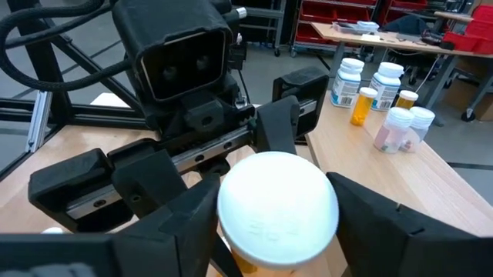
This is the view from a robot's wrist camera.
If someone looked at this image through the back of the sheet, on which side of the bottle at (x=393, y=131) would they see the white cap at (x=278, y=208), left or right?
right

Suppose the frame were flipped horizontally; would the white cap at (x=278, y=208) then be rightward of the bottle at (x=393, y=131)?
yes

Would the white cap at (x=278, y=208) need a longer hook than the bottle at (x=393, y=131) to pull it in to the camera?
no

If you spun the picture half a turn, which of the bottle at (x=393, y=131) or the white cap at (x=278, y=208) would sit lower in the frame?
the bottle

